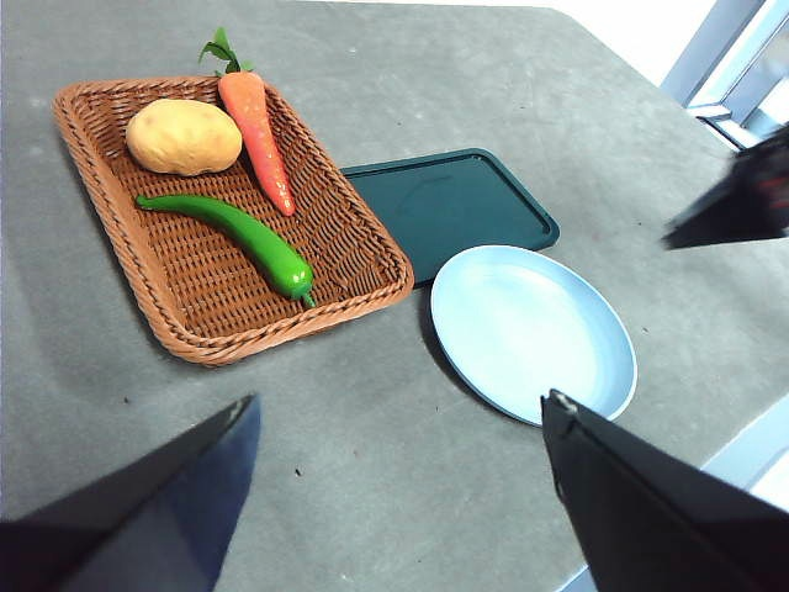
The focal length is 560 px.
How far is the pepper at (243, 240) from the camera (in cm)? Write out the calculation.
Actual span ≈ 14.3 cm
Endpoints: (168, 194), (312, 283)
Span in the image = √((312 − 168)² + (283 − 194)²) = 169 px
Depth = focal length × actual span ÷ span in the image = 560 × 14.3 ÷ 169 = 47.4 cm
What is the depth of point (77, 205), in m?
0.460
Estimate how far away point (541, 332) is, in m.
0.536
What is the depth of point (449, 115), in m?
0.740
